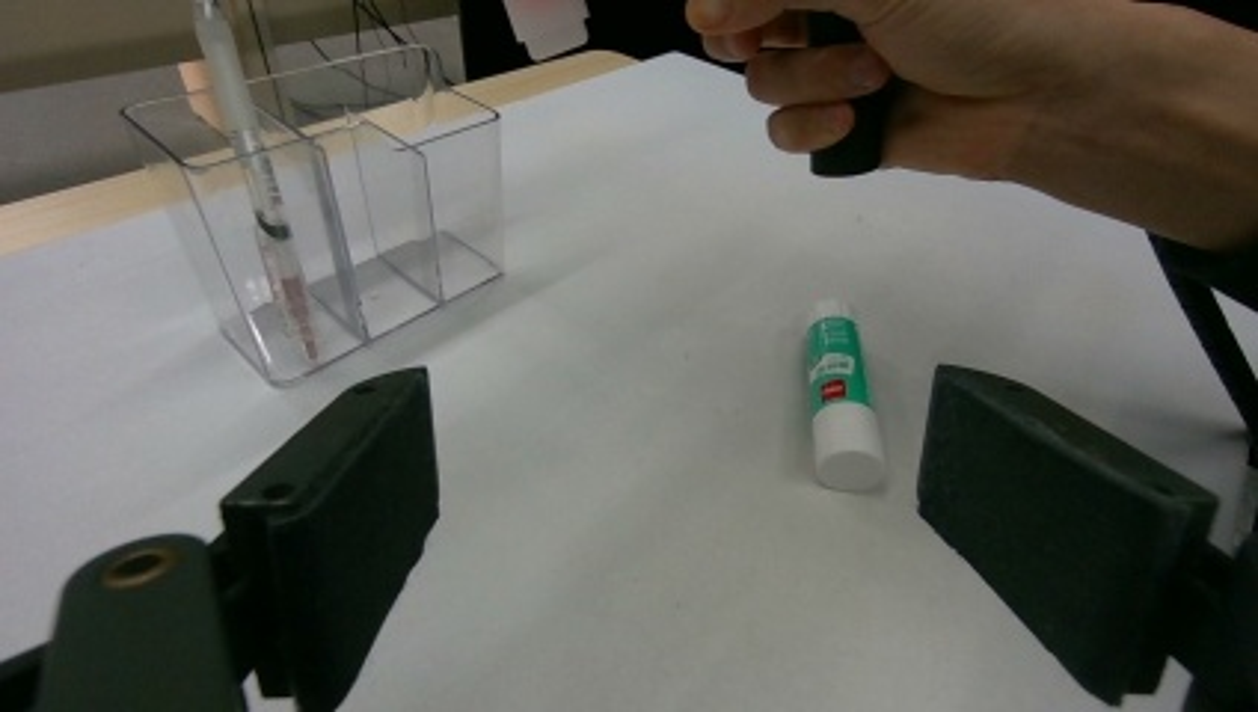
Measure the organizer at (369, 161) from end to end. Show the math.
Physical span ≈ 13.8 cm
Opposite edges: (189, 254), (496, 113)
Apparent span = sqrt((496 - 189)^2 + (254 - 113)^2) = 338 px
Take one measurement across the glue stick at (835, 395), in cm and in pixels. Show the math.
Physical span ≈ 2.2 cm
Opposite edges: (812, 398), (868, 393)
Apparent span = sqrt((868 - 812)^2 + (398 - 393)^2) = 56 px
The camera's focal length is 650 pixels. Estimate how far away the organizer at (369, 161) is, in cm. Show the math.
Distance from the camera = focal length * physical span / apparent span = 650 * 13.8 / 338 = 26.5 cm
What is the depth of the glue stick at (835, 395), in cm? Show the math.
Distance from the camera = focal length * physical span / apparent span = 650 * 2.2 / 56 = 25.5 cm
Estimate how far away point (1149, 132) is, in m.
0.185
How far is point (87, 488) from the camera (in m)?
0.229
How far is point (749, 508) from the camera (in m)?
0.248
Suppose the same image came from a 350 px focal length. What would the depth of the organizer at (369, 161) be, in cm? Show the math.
Distance from the camera = focal length * physical span / apparent span = 350 * 13.8 / 338 = 14.3 cm
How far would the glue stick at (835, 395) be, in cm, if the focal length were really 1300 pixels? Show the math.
Distance from the camera = focal length * physical span / apparent span = 1300 * 2.2 / 56 = 51.1 cm
